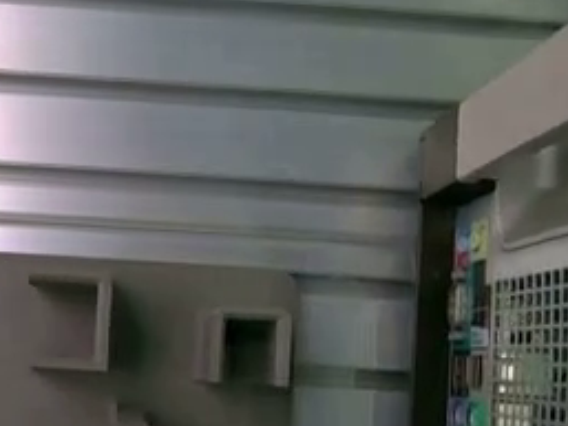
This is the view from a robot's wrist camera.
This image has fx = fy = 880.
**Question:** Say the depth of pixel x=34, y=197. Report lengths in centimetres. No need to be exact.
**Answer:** Roughly 37 cm.

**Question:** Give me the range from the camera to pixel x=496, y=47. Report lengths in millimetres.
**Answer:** About 412 mm.

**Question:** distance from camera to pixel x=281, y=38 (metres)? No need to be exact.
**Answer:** Approximately 0.40 m.

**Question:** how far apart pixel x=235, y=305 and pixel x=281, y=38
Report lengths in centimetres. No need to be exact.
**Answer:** Best guess: 12 cm.

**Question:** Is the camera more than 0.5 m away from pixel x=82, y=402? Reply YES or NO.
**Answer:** NO

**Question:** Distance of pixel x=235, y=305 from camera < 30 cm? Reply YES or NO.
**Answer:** NO

